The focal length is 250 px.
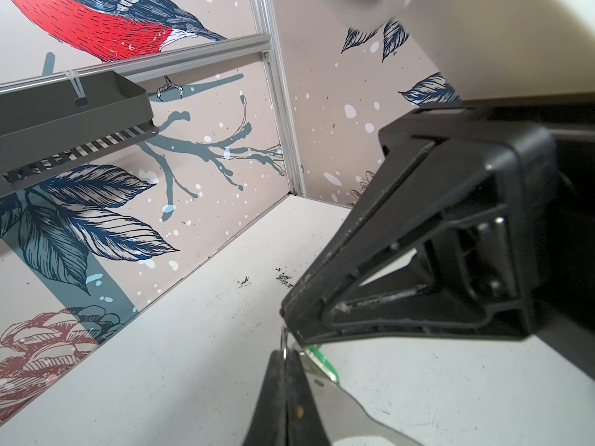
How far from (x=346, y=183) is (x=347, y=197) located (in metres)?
0.046

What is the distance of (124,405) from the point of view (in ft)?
1.262

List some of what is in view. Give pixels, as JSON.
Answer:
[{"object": "small metal ring", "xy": [284, 341]}]

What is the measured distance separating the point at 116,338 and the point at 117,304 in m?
0.070

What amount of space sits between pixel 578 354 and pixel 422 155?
0.070 metres

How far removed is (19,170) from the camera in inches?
11.08

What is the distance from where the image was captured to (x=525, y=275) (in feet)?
0.255

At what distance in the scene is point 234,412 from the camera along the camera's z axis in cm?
35.5

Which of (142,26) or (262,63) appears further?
(262,63)

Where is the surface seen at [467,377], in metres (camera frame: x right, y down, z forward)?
(0.222, 0.189, 0.349)

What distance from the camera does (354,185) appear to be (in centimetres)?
73.7

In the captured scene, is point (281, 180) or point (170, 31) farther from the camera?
point (281, 180)

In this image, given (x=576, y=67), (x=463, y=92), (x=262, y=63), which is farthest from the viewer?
(x=262, y=63)

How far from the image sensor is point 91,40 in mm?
406

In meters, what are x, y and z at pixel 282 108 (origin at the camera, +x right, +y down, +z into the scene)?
(-0.047, -0.316, 0.732)

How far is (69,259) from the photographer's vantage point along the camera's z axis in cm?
45.0

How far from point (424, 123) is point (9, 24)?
57.6 cm

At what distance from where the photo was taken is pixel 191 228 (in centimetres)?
62.8
